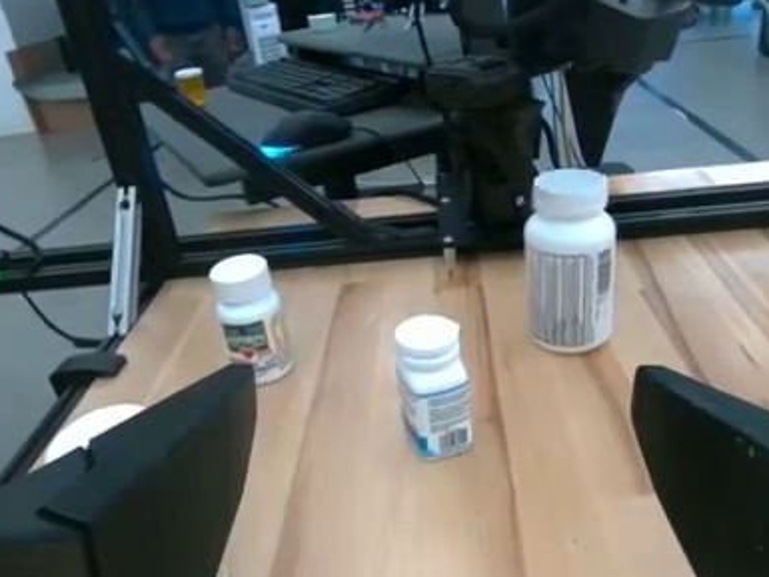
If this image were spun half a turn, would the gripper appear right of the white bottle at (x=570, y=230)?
Yes.
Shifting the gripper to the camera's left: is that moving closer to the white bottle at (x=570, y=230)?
No.
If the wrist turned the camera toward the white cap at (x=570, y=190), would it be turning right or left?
Right.
